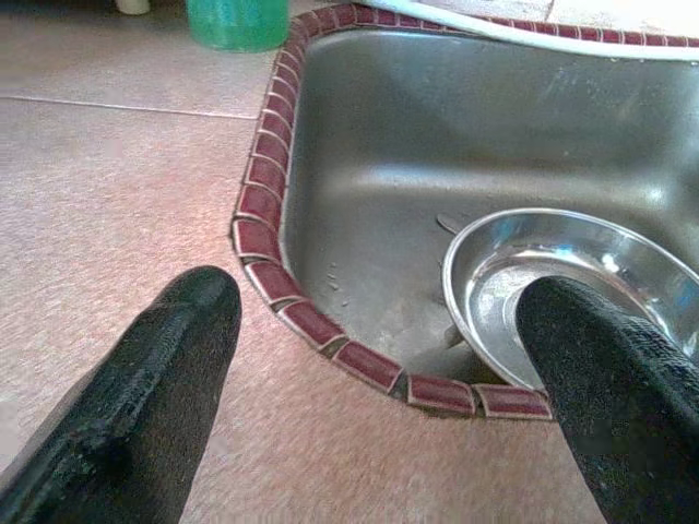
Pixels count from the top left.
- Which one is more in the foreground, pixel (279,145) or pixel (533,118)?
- Pixel (279,145).
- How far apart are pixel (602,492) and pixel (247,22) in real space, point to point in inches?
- 10.7 in.
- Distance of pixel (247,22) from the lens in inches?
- 9.8 in.
